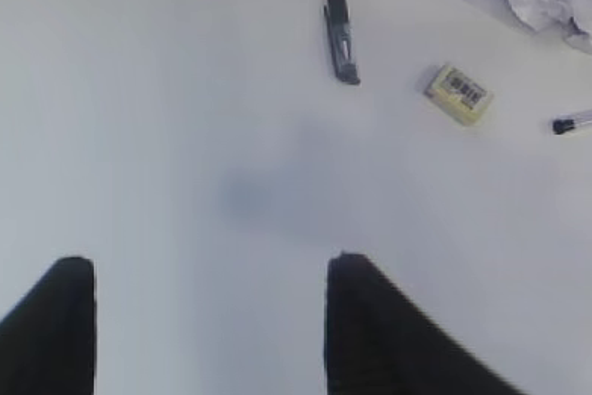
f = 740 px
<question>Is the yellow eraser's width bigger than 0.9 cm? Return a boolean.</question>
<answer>True</answer>
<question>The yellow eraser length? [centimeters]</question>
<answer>3 cm</answer>
